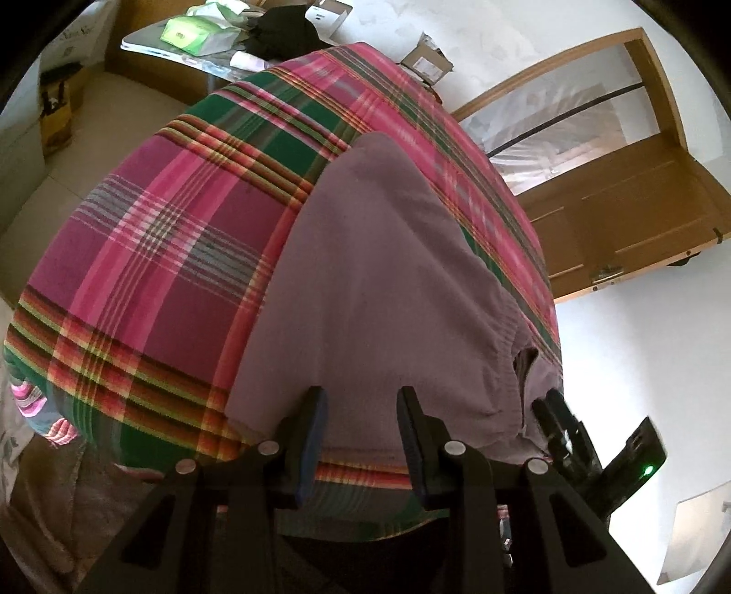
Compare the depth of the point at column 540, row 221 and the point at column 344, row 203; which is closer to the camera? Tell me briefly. The point at column 344, row 203, it seems.
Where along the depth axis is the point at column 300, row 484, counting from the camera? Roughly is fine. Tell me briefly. Somewhere near 7cm.
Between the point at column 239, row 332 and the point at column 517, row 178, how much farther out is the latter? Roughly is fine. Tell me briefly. The point at column 517, row 178 is 149cm farther back.
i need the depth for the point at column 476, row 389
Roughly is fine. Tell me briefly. Its depth is about 19cm.
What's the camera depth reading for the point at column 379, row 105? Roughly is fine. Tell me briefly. 28cm.
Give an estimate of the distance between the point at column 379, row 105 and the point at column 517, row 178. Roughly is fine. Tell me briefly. It comes to 188cm.
